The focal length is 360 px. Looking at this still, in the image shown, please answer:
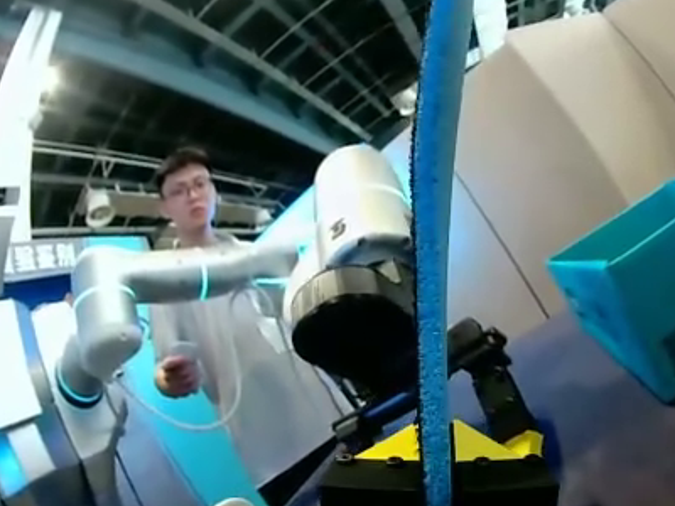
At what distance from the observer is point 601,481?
6.56 inches

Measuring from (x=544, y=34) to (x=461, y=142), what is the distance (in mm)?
757

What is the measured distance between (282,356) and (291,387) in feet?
0.265

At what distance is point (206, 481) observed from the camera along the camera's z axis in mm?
2005

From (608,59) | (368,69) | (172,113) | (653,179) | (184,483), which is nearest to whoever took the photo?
(653,179)

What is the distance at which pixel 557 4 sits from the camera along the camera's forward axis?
4382mm

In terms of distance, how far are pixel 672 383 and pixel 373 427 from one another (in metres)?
0.255

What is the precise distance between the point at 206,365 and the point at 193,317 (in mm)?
128

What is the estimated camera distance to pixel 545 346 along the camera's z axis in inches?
21.87

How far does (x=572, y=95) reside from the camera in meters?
1.261

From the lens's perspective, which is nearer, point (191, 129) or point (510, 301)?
point (510, 301)

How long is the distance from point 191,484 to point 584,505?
8.386ft

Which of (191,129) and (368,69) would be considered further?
(368,69)

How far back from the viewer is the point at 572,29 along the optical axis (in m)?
1.303

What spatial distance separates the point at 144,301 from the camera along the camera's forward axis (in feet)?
1.899

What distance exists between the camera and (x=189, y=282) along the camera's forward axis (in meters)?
0.633

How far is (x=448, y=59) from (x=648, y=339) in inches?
10.69

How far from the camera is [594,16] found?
1293mm

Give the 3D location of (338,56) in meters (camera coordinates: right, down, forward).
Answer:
(-0.199, -3.311, 5.413)

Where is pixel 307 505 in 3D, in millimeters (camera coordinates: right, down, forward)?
(-84, 434, 517)

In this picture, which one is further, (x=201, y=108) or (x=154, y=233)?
(x=154, y=233)

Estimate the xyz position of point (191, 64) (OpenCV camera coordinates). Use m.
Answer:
(-2.323, -2.714, 4.398)

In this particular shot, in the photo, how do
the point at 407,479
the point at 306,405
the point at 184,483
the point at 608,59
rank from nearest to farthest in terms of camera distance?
the point at 407,479 → the point at 306,405 → the point at 608,59 → the point at 184,483
